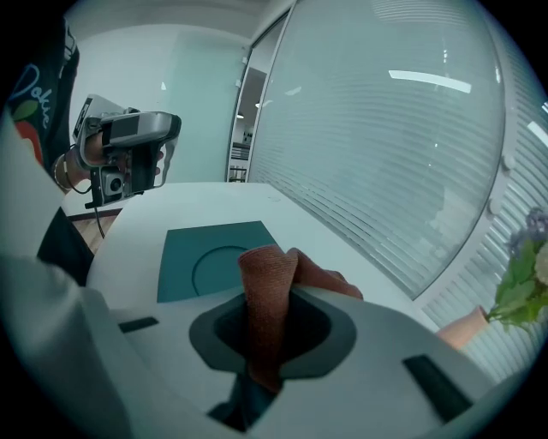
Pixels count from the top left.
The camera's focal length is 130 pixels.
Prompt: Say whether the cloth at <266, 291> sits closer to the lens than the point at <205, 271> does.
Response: Yes.

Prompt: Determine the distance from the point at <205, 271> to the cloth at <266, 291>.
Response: Around 8.9 centimetres.

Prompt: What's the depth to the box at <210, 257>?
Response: Around 14.1 centimetres.

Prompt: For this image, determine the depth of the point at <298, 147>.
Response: Around 53.5 centimetres.

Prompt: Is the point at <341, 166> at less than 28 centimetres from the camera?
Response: No.

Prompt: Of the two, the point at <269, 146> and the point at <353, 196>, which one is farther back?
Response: The point at <269, 146>.

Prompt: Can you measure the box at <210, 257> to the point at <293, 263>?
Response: Around 11.0 centimetres.

